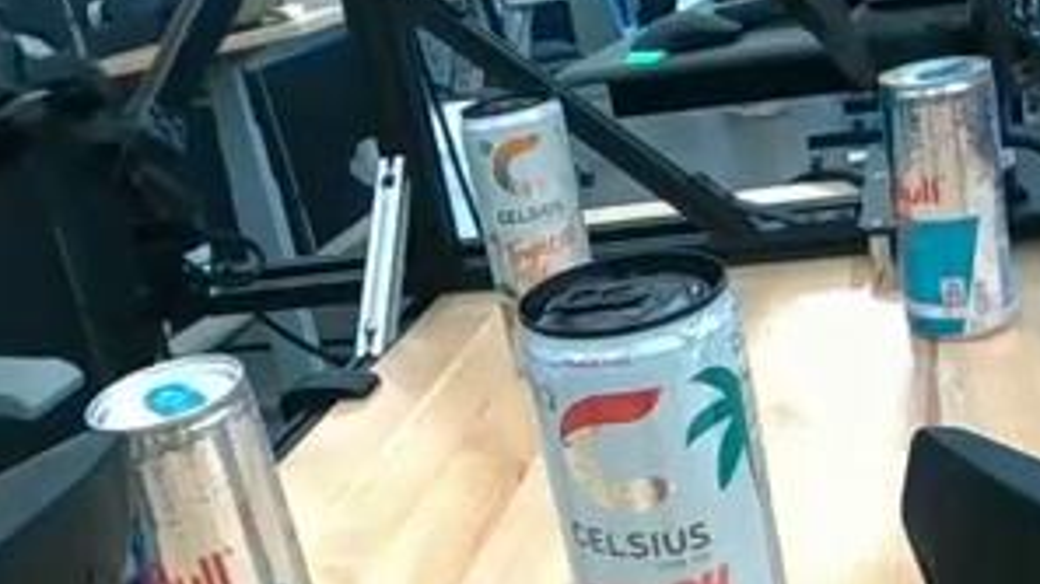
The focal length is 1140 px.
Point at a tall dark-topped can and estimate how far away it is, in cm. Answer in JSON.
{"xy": [632, 344], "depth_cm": 26.9}
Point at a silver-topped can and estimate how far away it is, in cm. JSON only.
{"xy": [218, 571], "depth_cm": 36.3}
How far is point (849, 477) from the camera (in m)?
0.477
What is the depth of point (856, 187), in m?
0.832
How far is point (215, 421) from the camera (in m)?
0.351
